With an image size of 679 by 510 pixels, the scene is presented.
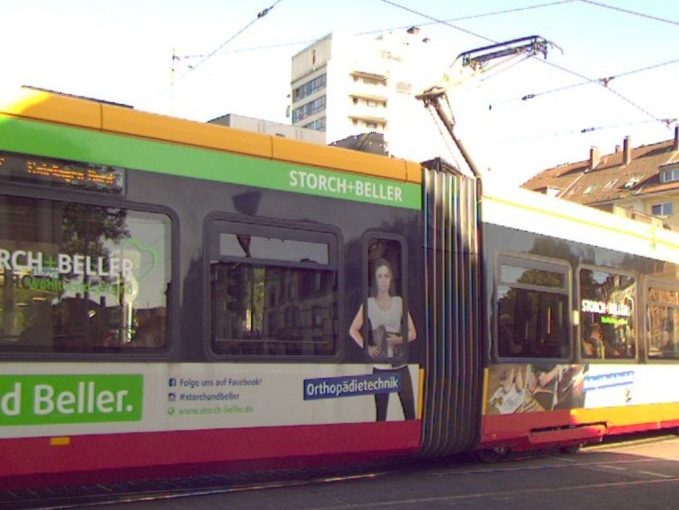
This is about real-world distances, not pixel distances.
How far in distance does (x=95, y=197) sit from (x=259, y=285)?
3455 millimetres

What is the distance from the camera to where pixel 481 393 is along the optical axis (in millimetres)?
9963

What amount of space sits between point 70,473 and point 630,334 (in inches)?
352

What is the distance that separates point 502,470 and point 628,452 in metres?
2.82

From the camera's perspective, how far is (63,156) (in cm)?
708

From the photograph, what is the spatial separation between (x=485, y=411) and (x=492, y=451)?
1.39m

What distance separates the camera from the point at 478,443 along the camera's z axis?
10334 millimetres

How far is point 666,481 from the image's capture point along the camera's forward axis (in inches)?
351

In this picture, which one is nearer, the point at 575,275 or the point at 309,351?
the point at 309,351

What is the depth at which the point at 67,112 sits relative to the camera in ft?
23.7

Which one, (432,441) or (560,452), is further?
(560,452)

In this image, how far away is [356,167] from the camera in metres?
9.00

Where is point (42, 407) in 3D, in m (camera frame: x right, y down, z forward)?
(-2.33, 1.15, 6.81)

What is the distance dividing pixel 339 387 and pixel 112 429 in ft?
7.84

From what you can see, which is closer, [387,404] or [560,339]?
[387,404]

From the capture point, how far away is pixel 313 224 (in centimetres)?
858

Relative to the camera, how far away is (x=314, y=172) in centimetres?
861

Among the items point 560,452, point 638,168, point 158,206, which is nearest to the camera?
point 158,206

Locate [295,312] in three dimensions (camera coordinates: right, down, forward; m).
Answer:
(-0.55, 0.71, 11.00)

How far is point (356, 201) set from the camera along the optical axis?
8.89 metres

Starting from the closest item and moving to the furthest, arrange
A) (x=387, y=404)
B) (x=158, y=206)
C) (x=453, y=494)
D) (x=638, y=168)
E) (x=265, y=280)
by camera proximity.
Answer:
(x=158, y=206)
(x=453, y=494)
(x=387, y=404)
(x=265, y=280)
(x=638, y=168)

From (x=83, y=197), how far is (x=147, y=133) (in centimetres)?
83

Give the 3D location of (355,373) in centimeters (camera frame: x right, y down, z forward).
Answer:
(15, 114, 869)
